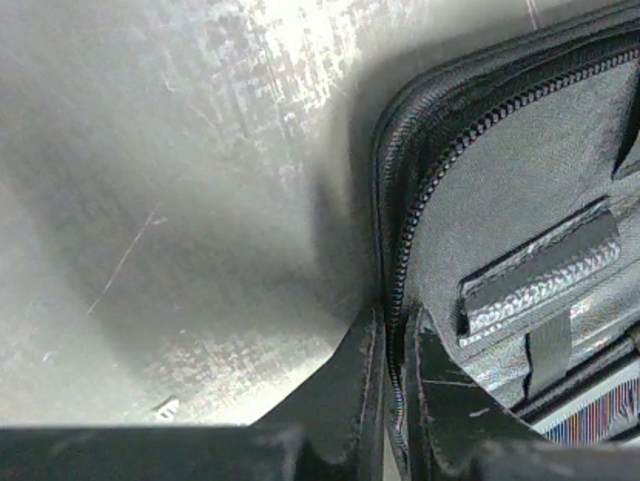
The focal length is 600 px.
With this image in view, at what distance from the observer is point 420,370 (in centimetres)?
10.2

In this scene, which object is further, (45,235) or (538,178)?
(538,178)

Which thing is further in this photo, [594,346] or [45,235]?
[594,346]

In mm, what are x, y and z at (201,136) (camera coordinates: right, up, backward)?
(-20, 18, -105)

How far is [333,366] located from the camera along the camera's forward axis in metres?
0.106

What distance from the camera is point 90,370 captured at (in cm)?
11.8

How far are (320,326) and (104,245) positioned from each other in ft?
0.177

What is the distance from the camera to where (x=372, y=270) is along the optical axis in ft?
0.462

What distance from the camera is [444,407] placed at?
3.33 inches

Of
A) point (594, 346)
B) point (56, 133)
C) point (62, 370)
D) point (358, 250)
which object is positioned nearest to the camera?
point (56, 133)

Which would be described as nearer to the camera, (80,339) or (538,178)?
(80,339)

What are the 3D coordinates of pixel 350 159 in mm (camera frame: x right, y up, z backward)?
(6, 16, -122)

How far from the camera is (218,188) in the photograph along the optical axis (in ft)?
0.365

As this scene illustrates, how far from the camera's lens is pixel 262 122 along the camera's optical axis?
0.357 ft

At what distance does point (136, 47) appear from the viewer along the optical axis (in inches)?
3.67

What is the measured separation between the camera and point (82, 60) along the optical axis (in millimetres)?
91

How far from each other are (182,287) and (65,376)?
0.086 ft

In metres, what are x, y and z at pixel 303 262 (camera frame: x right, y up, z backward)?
(-0.003, -0.005, -0.130)

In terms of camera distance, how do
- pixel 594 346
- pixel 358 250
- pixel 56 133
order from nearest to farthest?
pixel 56 133 → pixel 358 250 → pixel 594 346

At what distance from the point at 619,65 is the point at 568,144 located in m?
0.021
